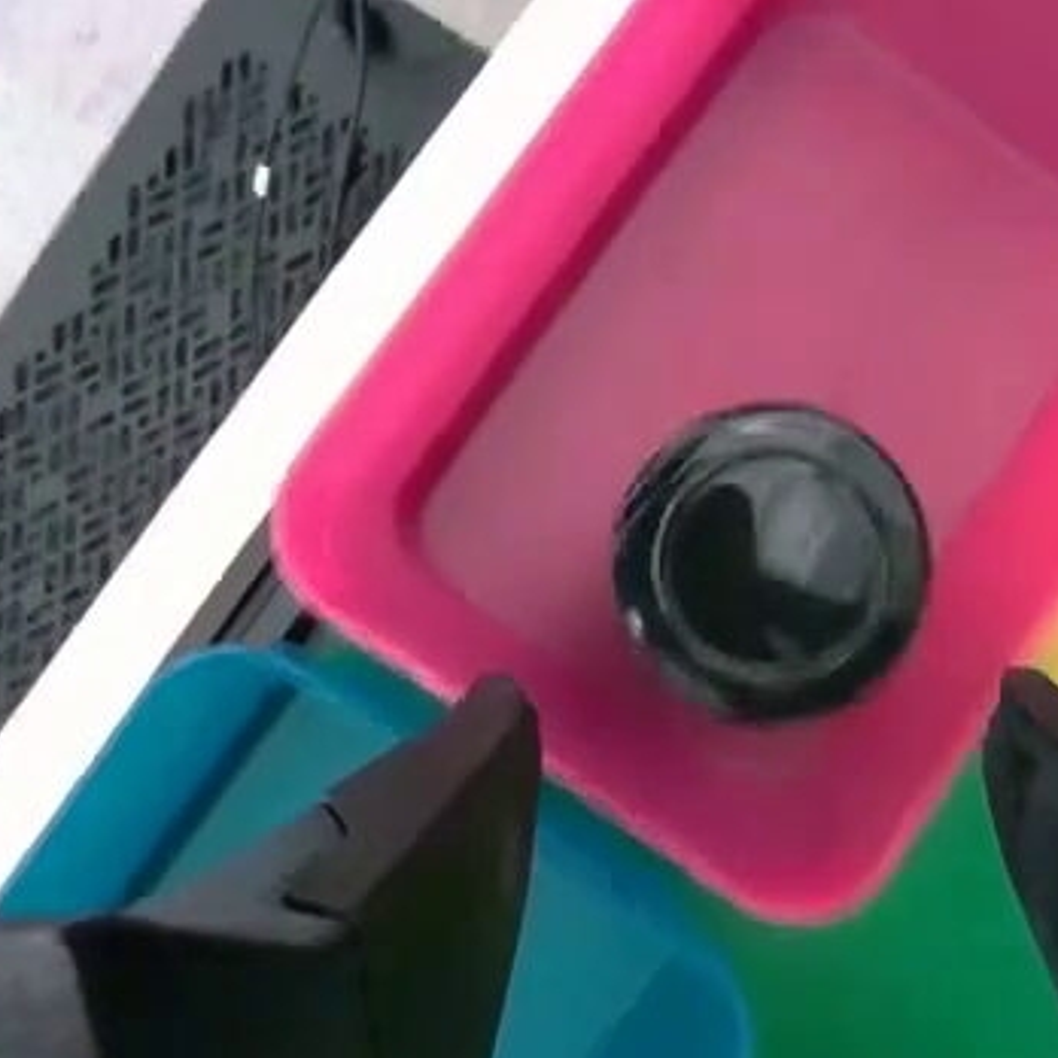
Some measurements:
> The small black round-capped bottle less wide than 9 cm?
Yes
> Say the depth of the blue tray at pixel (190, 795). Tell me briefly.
That's 22.3 cm.
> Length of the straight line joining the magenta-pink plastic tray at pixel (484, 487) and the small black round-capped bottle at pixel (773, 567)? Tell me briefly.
11.9 cm
